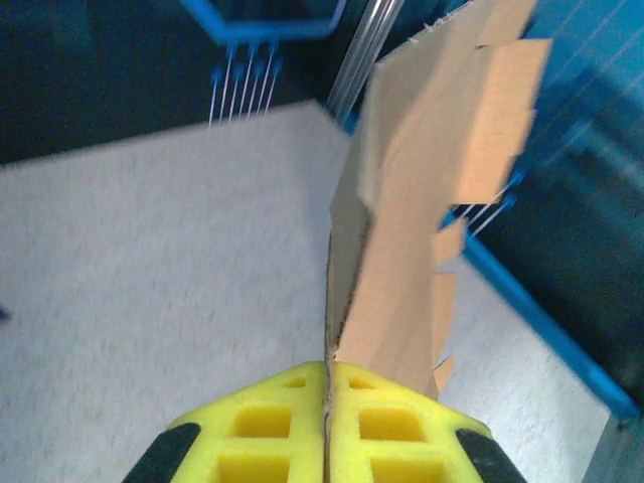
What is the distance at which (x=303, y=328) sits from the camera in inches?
18.52

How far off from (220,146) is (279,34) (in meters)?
0.185

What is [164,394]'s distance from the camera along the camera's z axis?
37.8 centimetres

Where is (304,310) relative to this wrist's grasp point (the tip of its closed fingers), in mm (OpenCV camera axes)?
(-23, 52, 392)

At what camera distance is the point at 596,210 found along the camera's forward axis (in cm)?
53.6

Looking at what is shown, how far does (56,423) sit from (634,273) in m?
0.694

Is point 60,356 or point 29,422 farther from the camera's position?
point 60,356

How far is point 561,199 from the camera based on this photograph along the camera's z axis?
0.563 metres

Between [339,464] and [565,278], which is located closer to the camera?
[339,464]

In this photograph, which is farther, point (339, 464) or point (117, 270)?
point (117, 270)

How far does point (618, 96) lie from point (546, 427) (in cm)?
42.7

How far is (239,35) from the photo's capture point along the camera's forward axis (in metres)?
0.532

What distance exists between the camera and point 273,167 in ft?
2.011

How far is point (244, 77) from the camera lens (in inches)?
23.43

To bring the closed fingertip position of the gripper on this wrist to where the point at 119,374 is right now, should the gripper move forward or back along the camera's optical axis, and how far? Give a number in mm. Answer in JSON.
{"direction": "forward", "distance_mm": 281}

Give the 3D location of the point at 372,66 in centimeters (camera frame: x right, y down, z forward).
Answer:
(9.2, -31.6, 70.8)

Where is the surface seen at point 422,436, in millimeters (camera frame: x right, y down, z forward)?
(16, 32, 63)

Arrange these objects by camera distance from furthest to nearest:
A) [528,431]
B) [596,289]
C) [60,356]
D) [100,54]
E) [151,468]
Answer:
1. [596,289]
2. [528,431]
3. [100,54]
4. [60,356]
5. [151,468]

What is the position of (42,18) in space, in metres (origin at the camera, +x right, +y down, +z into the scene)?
(-0.268, -0.213, 0.372)

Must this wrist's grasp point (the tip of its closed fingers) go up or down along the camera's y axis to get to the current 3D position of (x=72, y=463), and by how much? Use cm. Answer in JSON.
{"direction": "down", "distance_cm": 15.2}

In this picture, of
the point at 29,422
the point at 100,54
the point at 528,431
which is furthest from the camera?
the point at 528,431

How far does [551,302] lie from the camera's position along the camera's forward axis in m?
0.628

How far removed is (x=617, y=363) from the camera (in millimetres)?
587

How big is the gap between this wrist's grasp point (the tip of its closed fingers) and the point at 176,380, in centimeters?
34.6

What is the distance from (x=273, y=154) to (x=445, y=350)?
39.0 centimetres

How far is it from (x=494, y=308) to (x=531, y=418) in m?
0.159

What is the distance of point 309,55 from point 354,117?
16.8 cm
